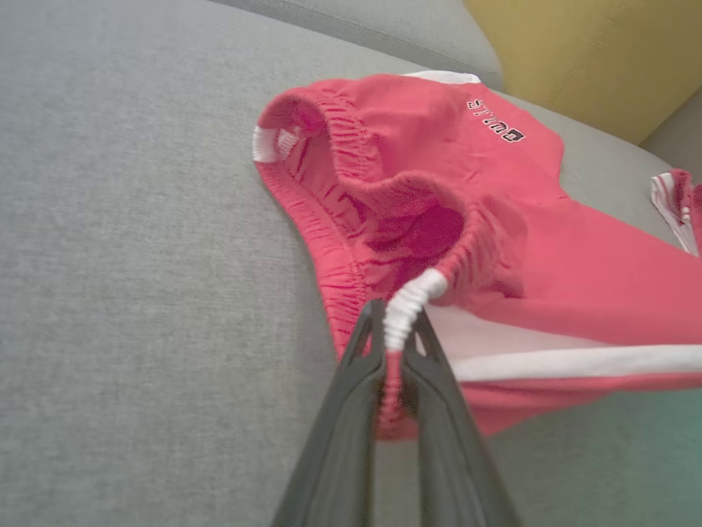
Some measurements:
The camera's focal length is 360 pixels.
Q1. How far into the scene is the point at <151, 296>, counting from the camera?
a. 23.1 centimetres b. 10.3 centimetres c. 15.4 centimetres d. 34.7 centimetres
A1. c

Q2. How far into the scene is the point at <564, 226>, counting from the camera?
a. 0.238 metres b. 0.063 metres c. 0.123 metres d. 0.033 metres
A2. a

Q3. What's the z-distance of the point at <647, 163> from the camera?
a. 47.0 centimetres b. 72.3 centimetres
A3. a

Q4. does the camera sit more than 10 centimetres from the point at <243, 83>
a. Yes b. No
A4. a

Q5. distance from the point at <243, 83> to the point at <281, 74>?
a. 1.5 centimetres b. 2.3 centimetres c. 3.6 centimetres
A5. c

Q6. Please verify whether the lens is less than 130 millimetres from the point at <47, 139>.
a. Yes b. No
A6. b

